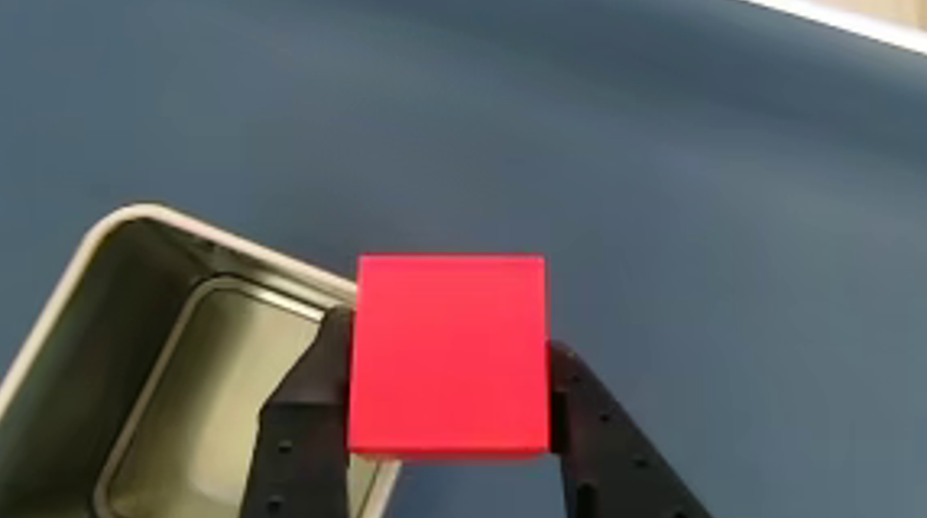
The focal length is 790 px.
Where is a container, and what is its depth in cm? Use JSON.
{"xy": [82, 441], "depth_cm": 21.0}
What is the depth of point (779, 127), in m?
0.29
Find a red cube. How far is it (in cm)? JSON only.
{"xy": [452, 354], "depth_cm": 12.7}
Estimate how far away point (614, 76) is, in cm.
28.8
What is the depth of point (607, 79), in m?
0.29
